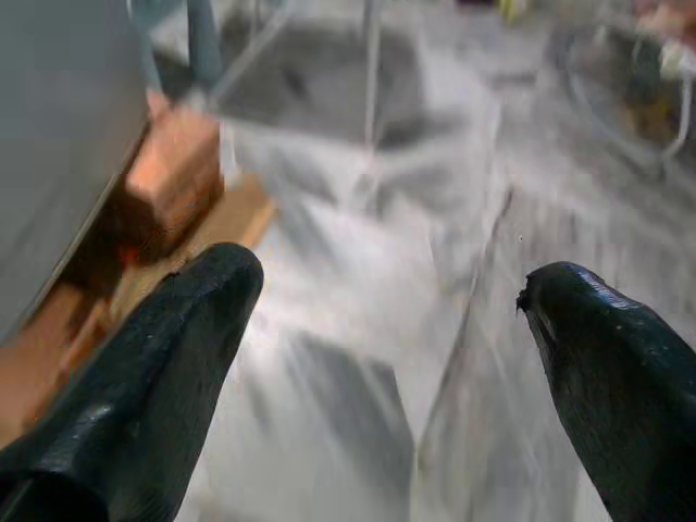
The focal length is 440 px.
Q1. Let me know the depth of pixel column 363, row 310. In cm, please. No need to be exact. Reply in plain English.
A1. The estimated depth of pixel column 363, row 310 from the camera is 90 cm.

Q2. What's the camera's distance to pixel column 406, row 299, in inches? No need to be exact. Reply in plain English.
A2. Along the camera's viewing axis, pixel column 406, row 299 is 37 in out.

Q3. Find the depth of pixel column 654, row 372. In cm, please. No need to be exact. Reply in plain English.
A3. Pixel column 654, row 372 appears at a camera distance of 6 cm.

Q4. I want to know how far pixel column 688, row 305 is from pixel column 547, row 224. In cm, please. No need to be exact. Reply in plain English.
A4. Pixel column 547, row 224 lies at a distance from pixel column 688, row 305 of about 42 cm.

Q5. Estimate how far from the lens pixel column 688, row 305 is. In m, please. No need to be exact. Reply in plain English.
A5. Seen from the camera, pixel column 688, row 305 lies at a depth of 1.15 m.

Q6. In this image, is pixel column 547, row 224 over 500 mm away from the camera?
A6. Yes

